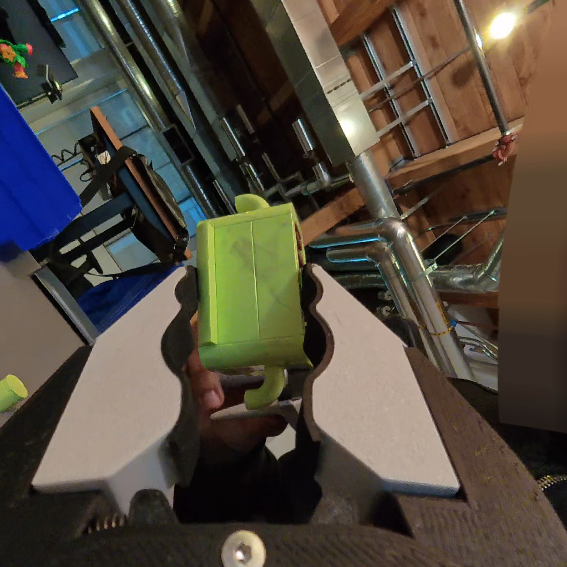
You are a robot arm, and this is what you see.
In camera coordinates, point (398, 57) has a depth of 313cm.
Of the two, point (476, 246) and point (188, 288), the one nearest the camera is point (188, 288).
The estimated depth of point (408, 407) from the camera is 8cm.
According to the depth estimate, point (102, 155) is 181cm from the camera.
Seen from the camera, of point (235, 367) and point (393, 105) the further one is point (393, 105).
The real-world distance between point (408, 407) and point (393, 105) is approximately 372cm.
